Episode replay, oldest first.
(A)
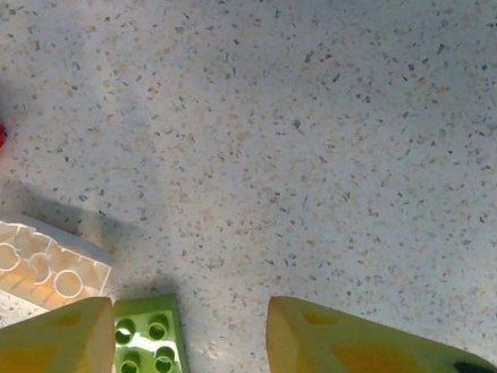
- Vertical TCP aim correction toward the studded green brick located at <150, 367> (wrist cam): down
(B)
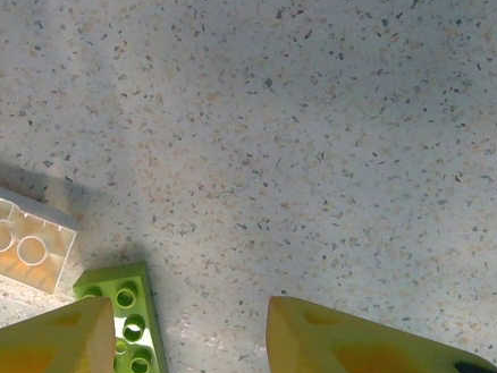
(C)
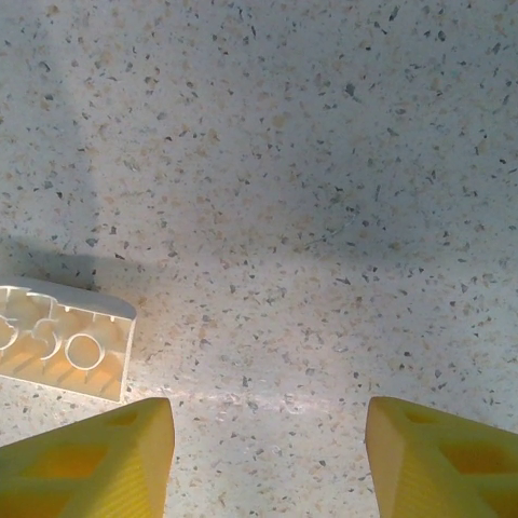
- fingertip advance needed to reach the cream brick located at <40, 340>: 0.051m
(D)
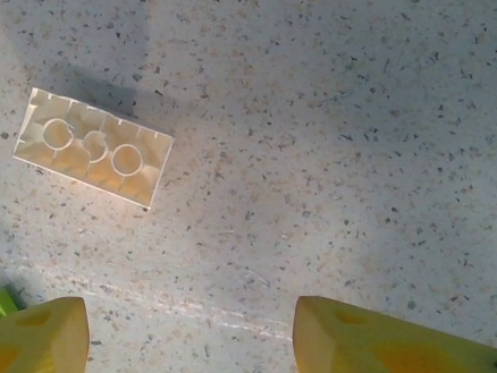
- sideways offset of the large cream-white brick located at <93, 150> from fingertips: left by 0.039m
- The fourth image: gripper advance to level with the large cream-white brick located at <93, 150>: 0.100m
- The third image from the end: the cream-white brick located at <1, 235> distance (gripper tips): 0.130m
